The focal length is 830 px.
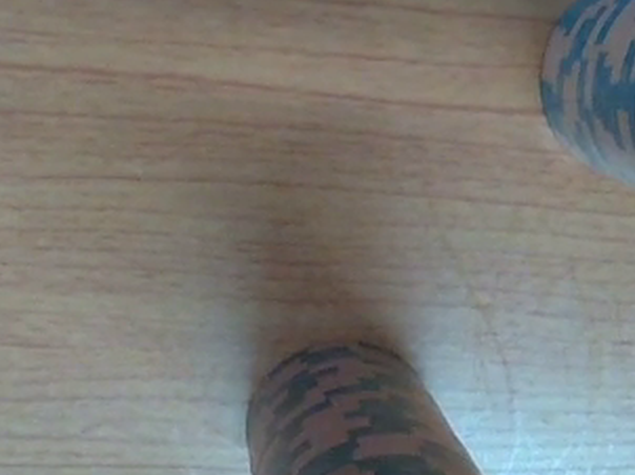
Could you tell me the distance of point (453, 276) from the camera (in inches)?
6.63

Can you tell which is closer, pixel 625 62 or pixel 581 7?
pixel 625 62

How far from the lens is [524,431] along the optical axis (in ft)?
0.584

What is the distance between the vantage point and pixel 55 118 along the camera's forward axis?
0.155m

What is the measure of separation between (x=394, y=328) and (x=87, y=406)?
0.065m

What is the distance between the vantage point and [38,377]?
16.6 cm

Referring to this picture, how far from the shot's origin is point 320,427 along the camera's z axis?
0.134 metres

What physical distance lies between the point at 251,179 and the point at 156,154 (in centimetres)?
1.8

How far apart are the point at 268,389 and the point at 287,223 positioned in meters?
0.033

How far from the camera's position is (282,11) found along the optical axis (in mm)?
154

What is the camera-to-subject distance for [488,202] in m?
0.166

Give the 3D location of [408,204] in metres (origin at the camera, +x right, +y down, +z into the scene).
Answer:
(0.018, -0.006, 0.164)

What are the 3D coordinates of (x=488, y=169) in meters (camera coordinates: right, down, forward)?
(0.034, -0.014, 0.164)

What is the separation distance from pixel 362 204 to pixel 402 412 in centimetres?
4.5

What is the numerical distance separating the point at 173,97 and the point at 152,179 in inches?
0.63

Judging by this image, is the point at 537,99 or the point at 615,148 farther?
the point at 537,99

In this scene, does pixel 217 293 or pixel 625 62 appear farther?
pixel 217 293

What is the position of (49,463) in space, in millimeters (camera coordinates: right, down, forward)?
(-55, 47, 170)

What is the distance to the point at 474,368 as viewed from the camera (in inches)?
6.83

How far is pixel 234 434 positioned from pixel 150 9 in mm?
86

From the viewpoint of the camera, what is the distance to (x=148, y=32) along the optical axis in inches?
6.03
